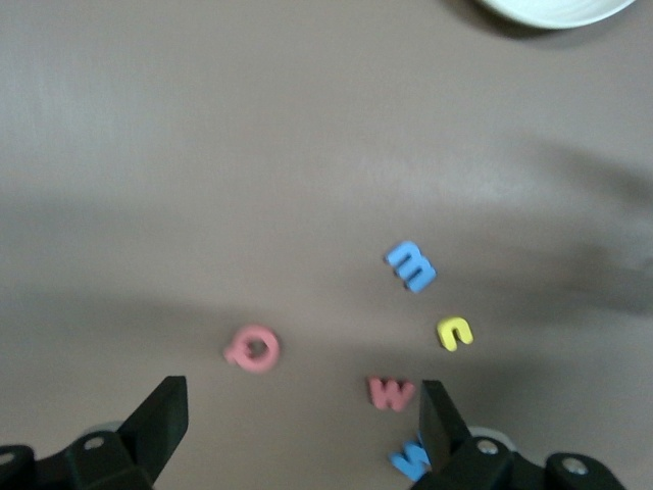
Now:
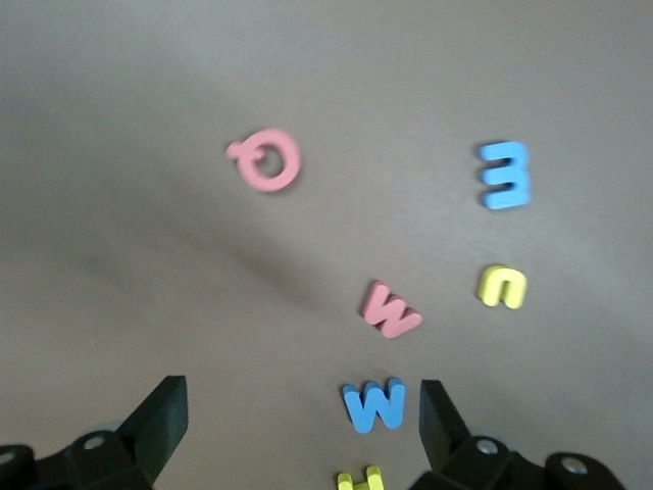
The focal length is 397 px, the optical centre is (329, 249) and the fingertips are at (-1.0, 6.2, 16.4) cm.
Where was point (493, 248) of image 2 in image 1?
[432, 313]
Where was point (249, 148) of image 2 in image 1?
[239, 348]
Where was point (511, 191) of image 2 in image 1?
[422, 272]
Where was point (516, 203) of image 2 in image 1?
[430, 278]
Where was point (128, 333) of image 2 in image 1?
out of view
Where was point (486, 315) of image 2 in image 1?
[455, 357]
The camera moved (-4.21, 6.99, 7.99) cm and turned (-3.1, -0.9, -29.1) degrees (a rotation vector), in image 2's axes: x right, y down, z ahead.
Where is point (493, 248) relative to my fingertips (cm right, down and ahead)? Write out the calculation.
Same point in image 1: (432, 313)
Lens distortion: small
Corrected for the turn = (432, 313) rotated by (3.1, 0.9, 29.1) degrees = (399, 335)
Disparity in x = 399 − 493 = -94 px
Pixels from centre = 399 − 329 = 70 px
Depth = (focal length × move right − pixels from centre × move ahead) ÷ disparity = (397 × (-4.21) − 70 × 7.99) ÷ (-94) = (-1671.37 − 559.3) ÷ (-94) = -2230.67 ÷ (-94) = 23.7 cm
Right of the camera = (x − centre x) × depth ÷ focal length = (493 − 329) × 23.7 ÷ 397 = 9.8 cm
Down from the camera = (y − centre y) × depth ÷ focal length = (248 − 249) × 23.7 ÷ 397 = -0.1 cm
From the fingertips = (right, down, depth) − fingertips = (9.8, -0.1, 23.7) − (-1.0, 6.2, 16.4) = (10.8, -6.3, 7.3) cm
Between the fingers? no
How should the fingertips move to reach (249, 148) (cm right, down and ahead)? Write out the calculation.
Same point in image 1: (239, 348)
Lens distortion: small
Corrected for the turn = (239, 348) rotated by (3.1, 0.9, 29.1) degrees = (215, 272)
Disparity in y = 272 − 148 = 124 px
Pixels from centre = 272 − 249 = 23 px
Depth = (focal length × move down − pixels from centre × move ahead) ÷ disparity = (397 × 6.99 − 23 × 7.99) ÷ 124 = (2775.03 − 183.77) ÷ 124 = 2591.26 ÷ 124 = 20.9 cm
Right of the camera = (x − centre x) × depth ÷ focal length = (249 − 329) × 20.9 ÷ 397 = -4.2 cm
Down from the camera = (y − centre y) × depth ÷ focal length = (148 − 249) × 20.9 ÷ 397 = -5.3 cm
From the fingertips = (right, down, depth) − fingertips = (-4.2, -5.3, 20.9) − (-1.0, 6.2, 16.4) = (-3.2, -11.5, 4.5) cm
Between the fingers? no
